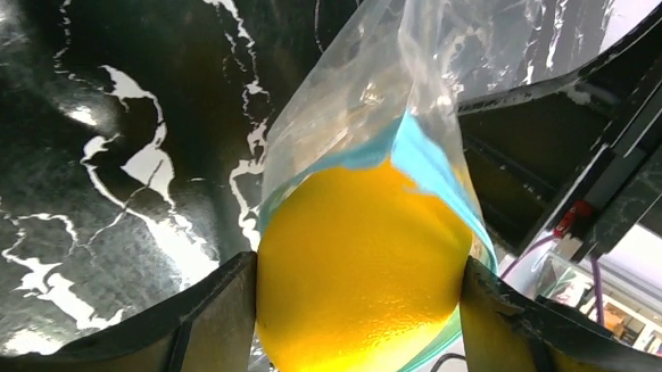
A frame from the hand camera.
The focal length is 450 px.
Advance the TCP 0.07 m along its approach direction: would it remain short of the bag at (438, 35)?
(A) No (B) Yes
B
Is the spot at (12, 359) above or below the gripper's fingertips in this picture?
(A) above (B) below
B
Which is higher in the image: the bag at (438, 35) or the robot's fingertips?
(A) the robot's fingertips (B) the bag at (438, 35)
B
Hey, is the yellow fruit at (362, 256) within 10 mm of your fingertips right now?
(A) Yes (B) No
B
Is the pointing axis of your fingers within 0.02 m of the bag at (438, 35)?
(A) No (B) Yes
A
